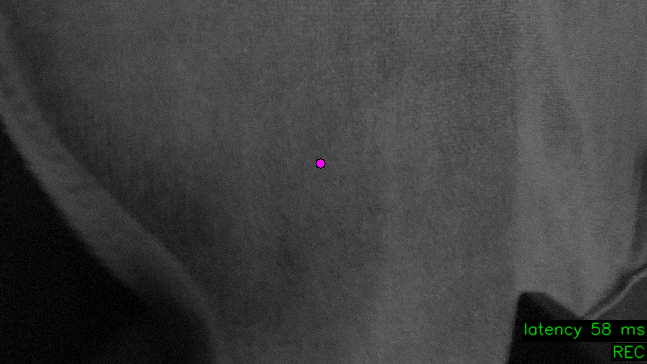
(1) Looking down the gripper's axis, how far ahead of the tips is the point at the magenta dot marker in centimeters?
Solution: 2.3 cm
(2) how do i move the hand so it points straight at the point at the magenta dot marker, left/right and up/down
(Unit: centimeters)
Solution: left 0.4 cm, then up 3.0 cm
